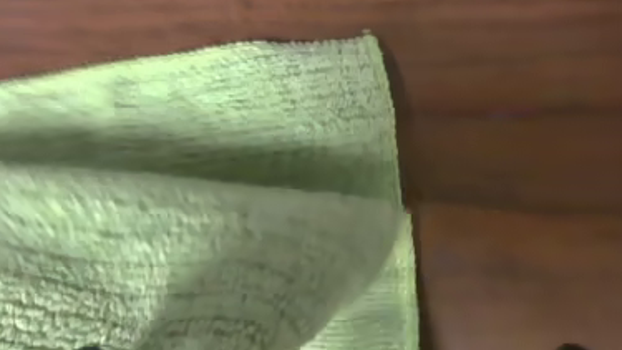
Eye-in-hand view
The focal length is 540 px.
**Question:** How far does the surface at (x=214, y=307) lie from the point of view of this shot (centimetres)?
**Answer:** 12.2

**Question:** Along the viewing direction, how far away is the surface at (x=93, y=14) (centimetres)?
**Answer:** 18.9

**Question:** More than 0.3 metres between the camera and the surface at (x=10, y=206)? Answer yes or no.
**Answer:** no

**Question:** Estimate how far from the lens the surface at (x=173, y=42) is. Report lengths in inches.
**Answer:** 7.2

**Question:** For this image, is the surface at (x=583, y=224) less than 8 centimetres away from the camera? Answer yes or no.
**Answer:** no

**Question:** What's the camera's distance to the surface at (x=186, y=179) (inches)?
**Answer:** 6.3

